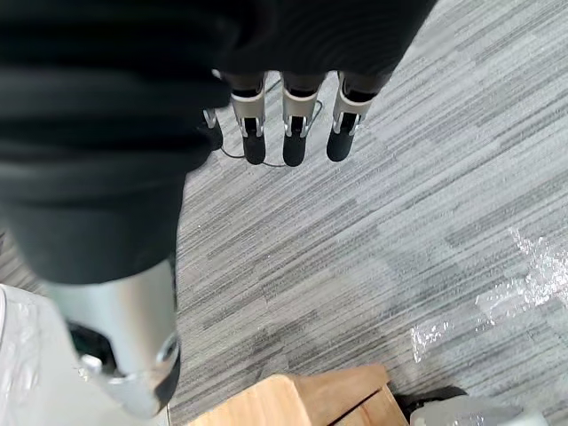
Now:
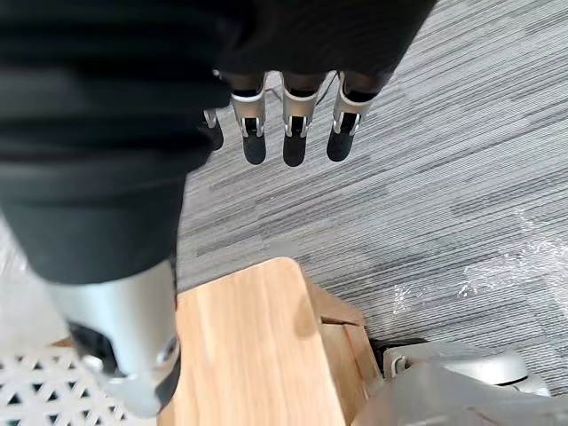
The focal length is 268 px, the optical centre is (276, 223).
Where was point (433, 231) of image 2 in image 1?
[434, 265]
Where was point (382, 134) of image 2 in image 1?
[363, 177]
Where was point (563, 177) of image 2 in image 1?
[547, 190]
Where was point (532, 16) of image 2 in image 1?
[478, 46]
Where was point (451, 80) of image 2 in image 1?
[415, 117]
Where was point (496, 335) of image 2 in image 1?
[526, 366]
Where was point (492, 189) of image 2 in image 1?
[480, 213]
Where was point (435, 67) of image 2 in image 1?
[397, 108]
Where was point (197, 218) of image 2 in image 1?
[199, 289]
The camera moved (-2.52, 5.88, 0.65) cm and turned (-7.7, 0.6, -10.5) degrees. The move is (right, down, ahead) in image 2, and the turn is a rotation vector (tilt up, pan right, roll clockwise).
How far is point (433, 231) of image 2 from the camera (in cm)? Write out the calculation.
Same point in image 1: (434, 265)
Lens distortion: small
With the camera's turn undone = (434, 265) rotated by (7.7, -0.6, 10.5) degrees = (421, 256)
Parallax in y = 256 - 231 = 25 px
Pixels from centre = 256 - 223 = 33 px
Depth = (focal length * move down - pixels from centre * move ahead) / parallax = (268 * 5.88 - 33 * 0.65) / 25 = (1575.84 - 21.45) / 25 = 1554.39 / 25 = 62.2 cm
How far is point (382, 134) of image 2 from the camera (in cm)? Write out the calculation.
Same point in image 1: (363, 177)
Lens distortion: small
With the camera's turn undone = (363, 177) rotated by (7.7, -0.6, 10.5) degrees = (373, 156)
Parallax in y = 156 - 134 = 22 px
Pixels from centre = 156 - 223 = -67 px
Depth = (focal length * move down - pixels from centre * move ahead) / parallax = (268 * 5.88 - (-67) * 0.65) / 22 = (1575.84 - (-43.55)) / 22 = 1619.39 / 22 = 73.6 cm
